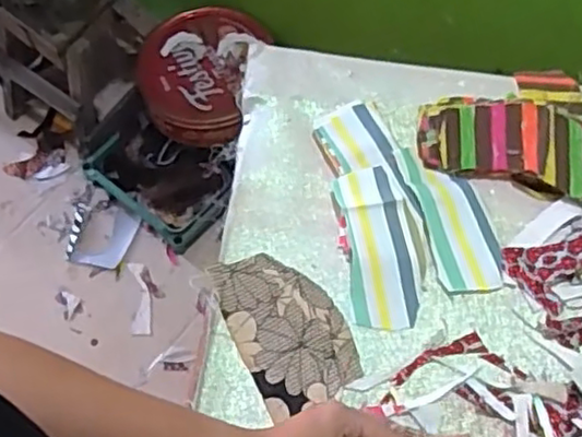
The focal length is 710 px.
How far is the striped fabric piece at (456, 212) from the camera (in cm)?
58.0
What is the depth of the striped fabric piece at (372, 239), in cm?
56.8
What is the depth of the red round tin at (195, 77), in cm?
136.2
